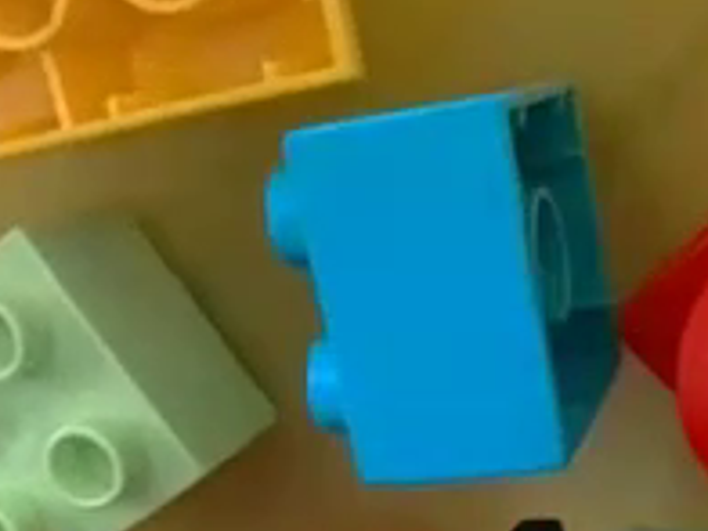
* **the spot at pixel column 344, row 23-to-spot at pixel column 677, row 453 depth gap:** 0.022 metres.
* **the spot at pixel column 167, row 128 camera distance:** 0.138 metres.
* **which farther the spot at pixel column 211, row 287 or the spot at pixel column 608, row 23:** The spot at pixel column 211, row 287.
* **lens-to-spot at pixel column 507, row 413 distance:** 0.091 metres.
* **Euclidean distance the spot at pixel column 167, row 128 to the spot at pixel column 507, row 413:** 0.063 metres.
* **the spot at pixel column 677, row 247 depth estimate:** 0.118 metres.
